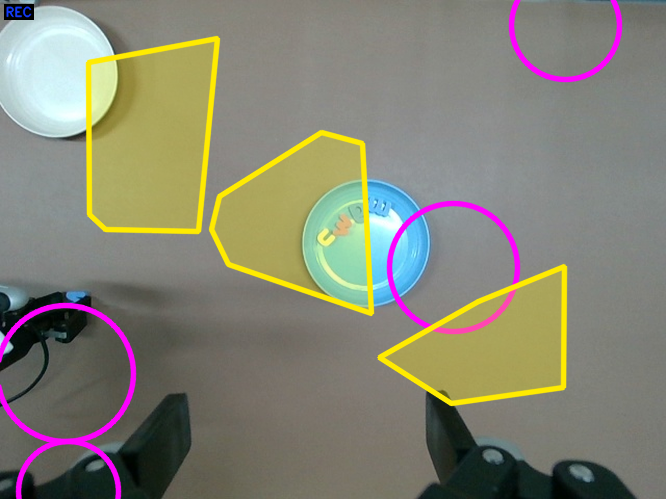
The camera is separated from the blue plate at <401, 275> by 64cm.
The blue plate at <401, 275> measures 20cm across.
